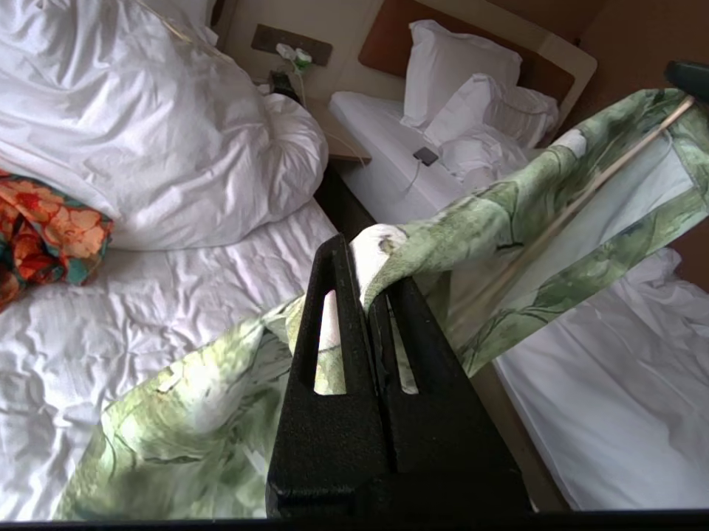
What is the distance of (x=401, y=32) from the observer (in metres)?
1.990

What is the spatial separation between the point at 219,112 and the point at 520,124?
159.9 cm

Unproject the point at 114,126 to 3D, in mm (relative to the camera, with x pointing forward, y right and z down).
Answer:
(753, -397, -230)

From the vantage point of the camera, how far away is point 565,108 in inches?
95.84

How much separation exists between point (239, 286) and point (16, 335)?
0.377 m

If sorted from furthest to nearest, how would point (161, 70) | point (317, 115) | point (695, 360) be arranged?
point (317, 115)
point (695, 360)
point (161, 70)

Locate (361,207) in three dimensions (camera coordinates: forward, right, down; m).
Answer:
(1.924, 0.019, -0.232)

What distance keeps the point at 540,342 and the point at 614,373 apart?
0.185 m

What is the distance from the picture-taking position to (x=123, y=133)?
29.93 inches

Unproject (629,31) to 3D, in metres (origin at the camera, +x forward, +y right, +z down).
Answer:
(2.518, 1.367, -1.174)

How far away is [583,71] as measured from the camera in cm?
236.0

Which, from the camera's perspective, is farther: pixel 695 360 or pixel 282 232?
pixel 695 360

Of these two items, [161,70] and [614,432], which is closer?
[161,70]

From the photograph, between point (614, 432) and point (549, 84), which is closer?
point (614, 432)

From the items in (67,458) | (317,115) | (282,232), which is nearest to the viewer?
(67,458)

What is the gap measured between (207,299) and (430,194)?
1.024 m

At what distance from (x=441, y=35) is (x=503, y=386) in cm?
139.9

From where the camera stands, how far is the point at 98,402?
621 millimetres

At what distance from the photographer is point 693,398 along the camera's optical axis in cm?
121.2

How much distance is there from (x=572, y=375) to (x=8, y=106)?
1.372 meters

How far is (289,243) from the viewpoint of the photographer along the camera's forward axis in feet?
3.499

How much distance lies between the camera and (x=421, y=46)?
196.5 centimetres

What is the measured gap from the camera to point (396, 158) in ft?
5.815
